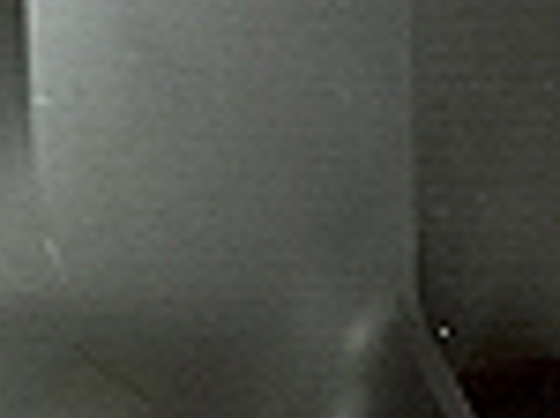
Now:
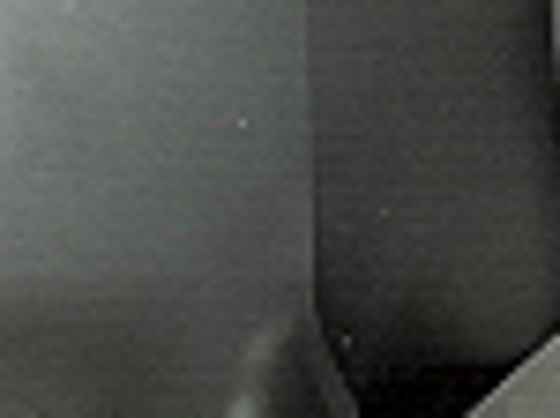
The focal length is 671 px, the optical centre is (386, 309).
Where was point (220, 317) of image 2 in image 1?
[321, 300]
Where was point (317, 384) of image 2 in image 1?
[424, 371]
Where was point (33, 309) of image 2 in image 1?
[136, 288]
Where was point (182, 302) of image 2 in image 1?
[284, 283]
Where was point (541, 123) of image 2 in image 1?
out of view
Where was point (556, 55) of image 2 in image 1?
out of view
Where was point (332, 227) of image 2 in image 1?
[429, 212]
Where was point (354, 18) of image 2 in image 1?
out of view
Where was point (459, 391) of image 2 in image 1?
out of view
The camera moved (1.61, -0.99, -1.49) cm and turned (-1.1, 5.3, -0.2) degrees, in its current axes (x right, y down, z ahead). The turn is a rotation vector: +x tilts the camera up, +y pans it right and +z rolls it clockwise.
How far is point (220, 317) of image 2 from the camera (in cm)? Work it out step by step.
Same point in image 1: (321, 300)
Lens distortion: small
With the camera's turn undone = (321, 300) rotated by (1.1, -5.3, 0.2) degrees = (258, 287)
Shift in x = 258 - 220 = 38 px
Pixels from centre = 258 - 386 = -128 px
Depth = (focal length · move right - pixels from centre · move ahead) / shift = (671 · 1.61 - (-128) · (-1.49)) / 38 = (1080.31 - 190.72) / 38 = 889.59 / 38 = 23.4 cm
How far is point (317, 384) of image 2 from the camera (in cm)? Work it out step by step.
Same point in image 1: (424, 371)
Lens distortion: small
With the camera's turn undone = (424, 371) rotated by (1.1, -5.3, 0.2) degrees = (362, 358)
Shift in x = 362 - 317 = 45 px
Pixels from centre = 362 - 386 = -24 px
Depth = (focal length · move right - pixels from centre · move ahead) / shift = (671 · 1.61 - (-24) · (-1.49)) / 45 = (1080.31 - 35.76) / 45 = 1044.55 / 45 = 23.2 cm
